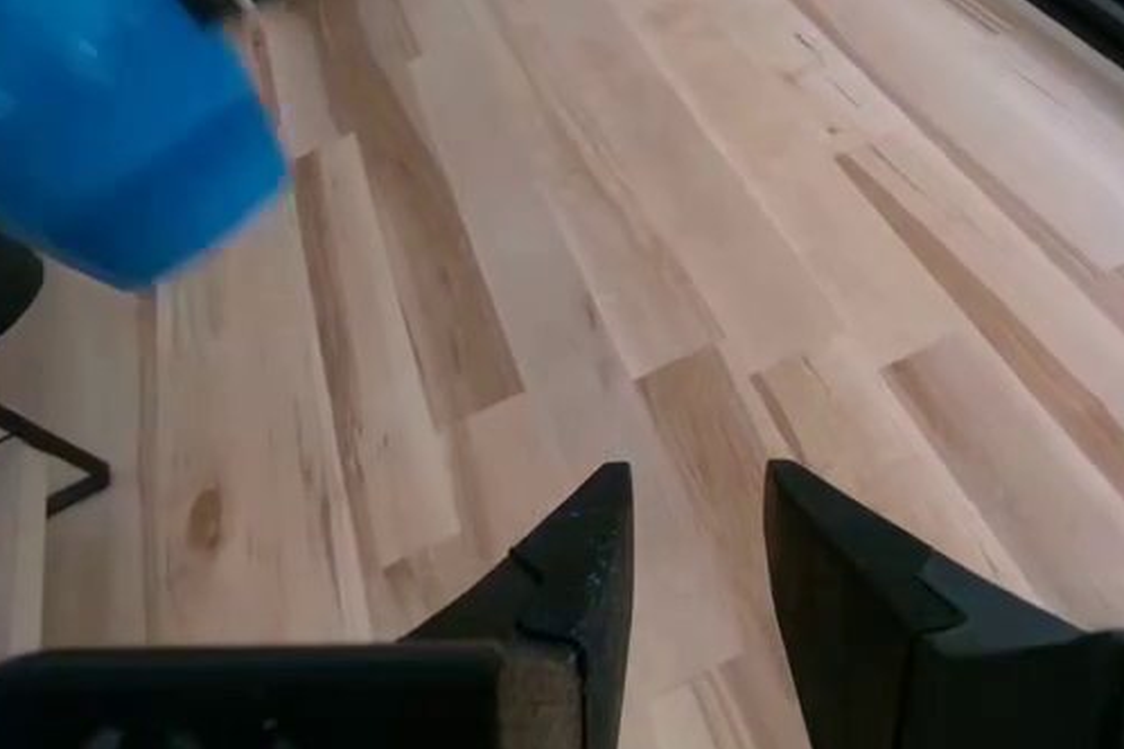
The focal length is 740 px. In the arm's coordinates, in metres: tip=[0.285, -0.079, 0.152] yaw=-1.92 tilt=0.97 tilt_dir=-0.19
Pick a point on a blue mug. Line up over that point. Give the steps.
Blue mug: at (82, 116)
Spot straight below the gripper: (775, 696)
Offset right in the image ≈ -0.138 m
Offset up in the image ≈ 0.096 m
Image right, in the arm's axes = (cos(yaw), sin(yaw)) = (cos(-1.92), sin(-1.92)) = (-0.342, -0.940)
Image up, in the arm's axes = (-sin(yaw), cos(yaw)) = (0.940, -0.342)
Move = offset right × image right + offset up × image up = -0.138 × (-0.342, -0.940) + 0.096 × (0.940, -0.342) = (0.137, 0.097) m
Target = tip + move = (0.285, -0.079) + (0.137, 0.097) = (0.422, 0.018) m
Length of the move = √(0.137² + 0.097²) = 0.168 m
Lined up to begin with (within 0.02 m)? 0.168 ≥ 0.02, so no
